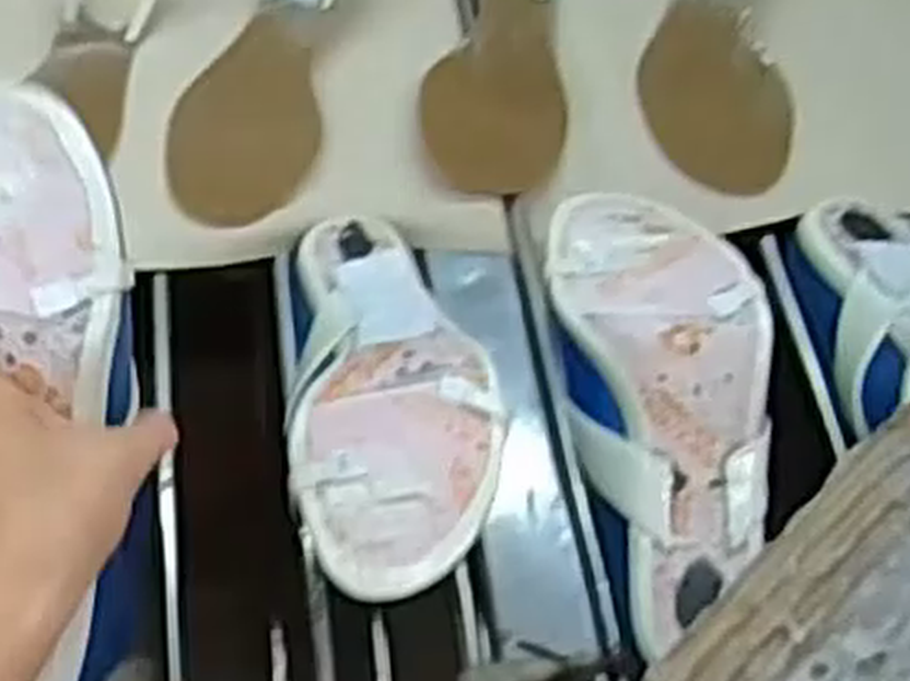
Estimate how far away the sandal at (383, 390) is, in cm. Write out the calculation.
Edges: (378, 223), (378, 607)
Physical span ≈ 17.9 cm
Apparent span = 607 − 223 = 384 px
Focal length ≈ 1350 px
Distance = focal length × physical span ÷ apparent span = 1350 × 17.9 ÷ 384 = 62.9 cm
